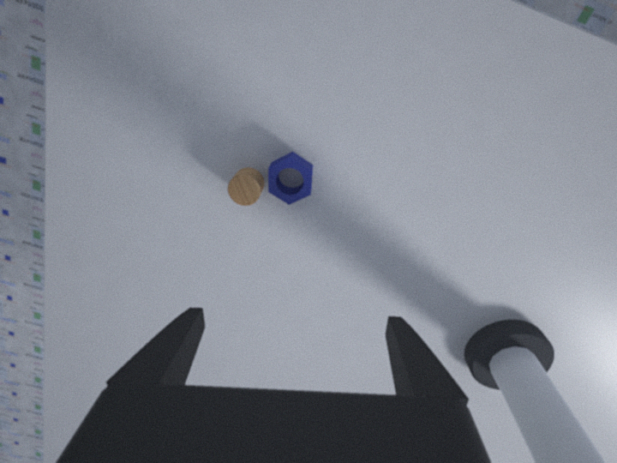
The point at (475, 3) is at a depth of 0.267 meters.
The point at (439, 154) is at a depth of 0.317 meters.
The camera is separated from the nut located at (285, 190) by 0.327 meters.
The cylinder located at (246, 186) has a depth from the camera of 0.313 meters.
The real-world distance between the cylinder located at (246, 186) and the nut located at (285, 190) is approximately 0.036 meters.
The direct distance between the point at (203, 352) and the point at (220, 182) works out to 0.224 meters.
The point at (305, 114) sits 0.308 meters from the camera.
